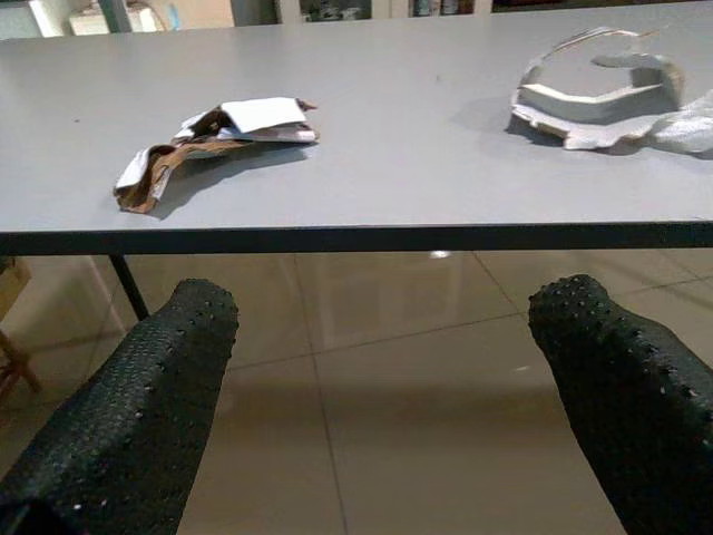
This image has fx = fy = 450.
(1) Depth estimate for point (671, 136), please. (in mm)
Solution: About 266 millimeters from the camera.
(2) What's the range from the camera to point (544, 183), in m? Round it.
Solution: 0.25 meters, roughly.
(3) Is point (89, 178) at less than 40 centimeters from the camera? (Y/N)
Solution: Y
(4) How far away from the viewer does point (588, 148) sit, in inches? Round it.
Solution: Around 11 inches.
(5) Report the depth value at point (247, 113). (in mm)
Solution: 276 millimeters from the camera.
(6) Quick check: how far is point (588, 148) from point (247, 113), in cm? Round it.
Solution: Around 21 centimeters.
